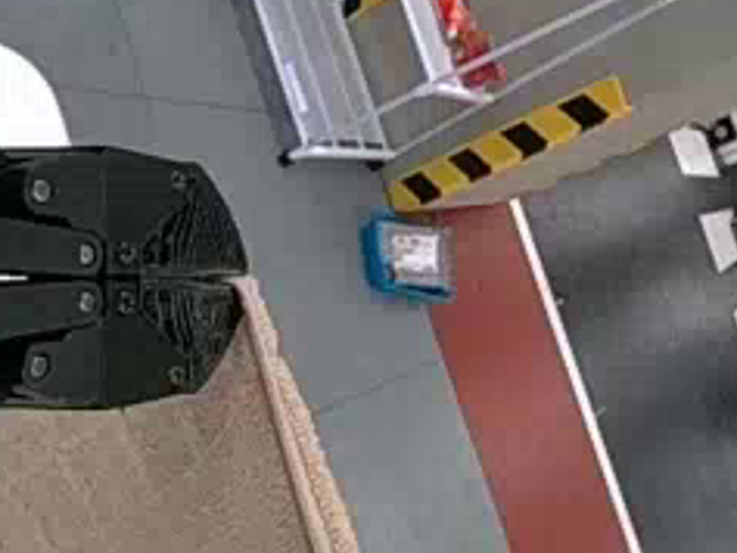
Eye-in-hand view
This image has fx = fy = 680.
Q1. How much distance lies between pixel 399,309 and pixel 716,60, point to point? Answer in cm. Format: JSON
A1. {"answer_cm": 110}

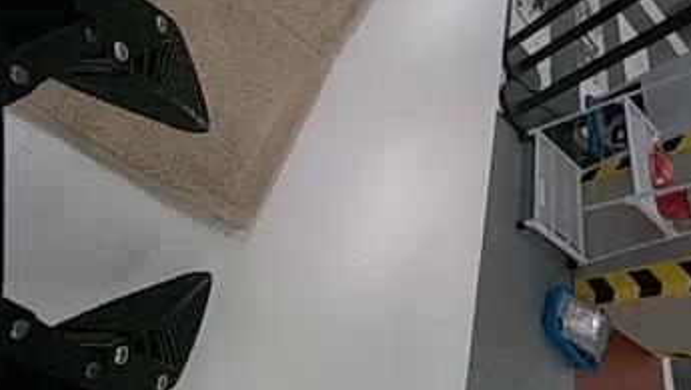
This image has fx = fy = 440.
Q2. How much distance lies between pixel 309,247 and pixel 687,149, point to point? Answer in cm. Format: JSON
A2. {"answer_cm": 220}

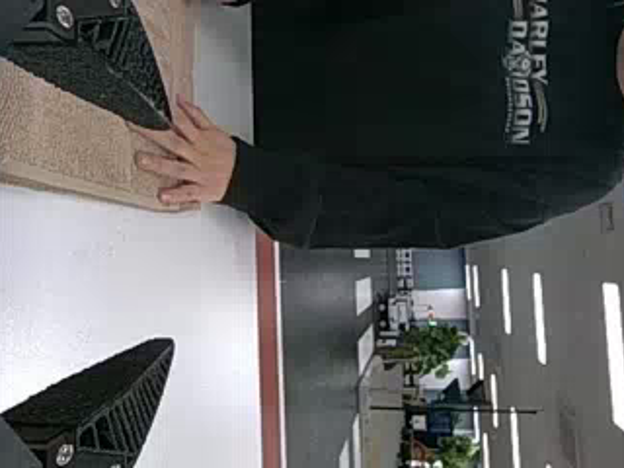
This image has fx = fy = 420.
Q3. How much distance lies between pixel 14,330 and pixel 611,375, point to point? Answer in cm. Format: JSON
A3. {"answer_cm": 447}

